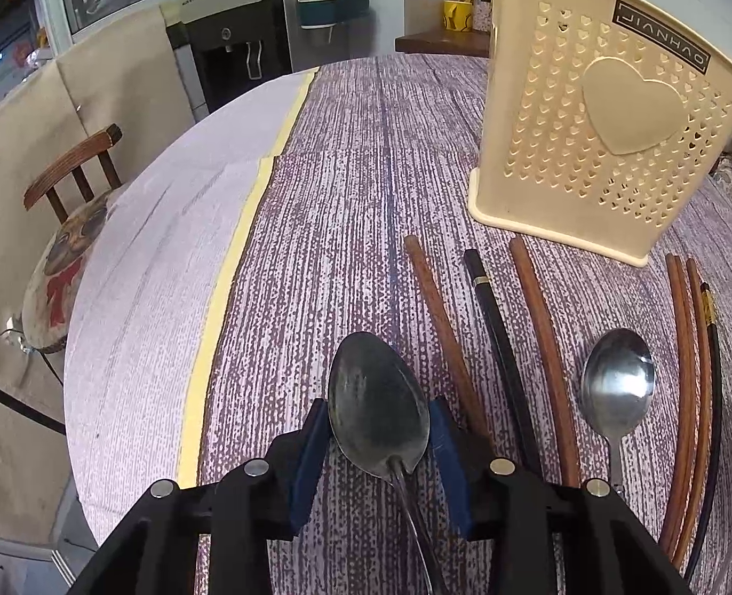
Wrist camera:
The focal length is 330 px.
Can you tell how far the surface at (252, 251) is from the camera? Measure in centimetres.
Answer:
18.0 centimetres
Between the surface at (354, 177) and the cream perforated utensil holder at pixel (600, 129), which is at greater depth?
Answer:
the surface at (354, 177)
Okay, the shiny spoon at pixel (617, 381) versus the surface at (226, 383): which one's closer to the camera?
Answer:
the shiny spoon at pixel (617, 381)
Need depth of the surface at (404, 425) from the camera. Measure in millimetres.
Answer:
109 millimetres
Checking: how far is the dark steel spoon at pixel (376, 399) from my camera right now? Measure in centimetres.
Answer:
11.2 centimetres
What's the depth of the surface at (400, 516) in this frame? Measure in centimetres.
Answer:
9.9 centimetres
